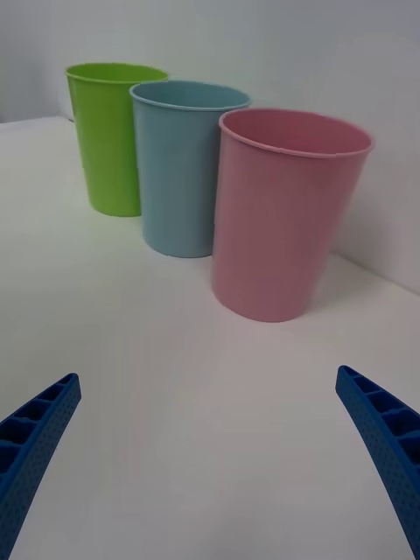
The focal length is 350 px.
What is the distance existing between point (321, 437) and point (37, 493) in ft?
0.844

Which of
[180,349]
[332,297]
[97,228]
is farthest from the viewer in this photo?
[97,228]

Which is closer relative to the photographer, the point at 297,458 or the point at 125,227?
the point at 297,458

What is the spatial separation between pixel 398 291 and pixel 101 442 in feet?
1.498

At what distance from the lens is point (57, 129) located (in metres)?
0.980

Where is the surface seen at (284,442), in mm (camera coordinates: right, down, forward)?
(75, 152, 326)

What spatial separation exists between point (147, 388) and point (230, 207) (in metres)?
0.213

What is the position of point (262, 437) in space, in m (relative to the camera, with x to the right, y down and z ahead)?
(0.054, 0.148, 0.329)

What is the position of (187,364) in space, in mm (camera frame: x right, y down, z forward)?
(-21, 92, 388)

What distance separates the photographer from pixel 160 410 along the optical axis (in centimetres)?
34.2

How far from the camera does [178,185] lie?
469 mm

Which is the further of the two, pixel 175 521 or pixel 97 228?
pixel 97 228

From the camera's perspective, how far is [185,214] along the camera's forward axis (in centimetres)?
49.6

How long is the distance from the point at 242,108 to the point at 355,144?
0.147 meters

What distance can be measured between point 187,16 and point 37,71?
71.0 centimetres

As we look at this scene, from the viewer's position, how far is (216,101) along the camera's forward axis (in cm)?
52.0

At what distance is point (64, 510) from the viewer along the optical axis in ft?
0.884

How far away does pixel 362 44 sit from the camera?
426 millimetres

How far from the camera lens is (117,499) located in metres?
0.278

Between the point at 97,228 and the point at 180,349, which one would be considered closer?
the point at 180,349

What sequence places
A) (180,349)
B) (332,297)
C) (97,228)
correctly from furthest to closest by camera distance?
(97,228) > (332,297) > (180,349)

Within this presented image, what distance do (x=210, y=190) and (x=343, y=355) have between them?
277 millimetres

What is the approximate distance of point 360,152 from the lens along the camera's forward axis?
12.43 inches
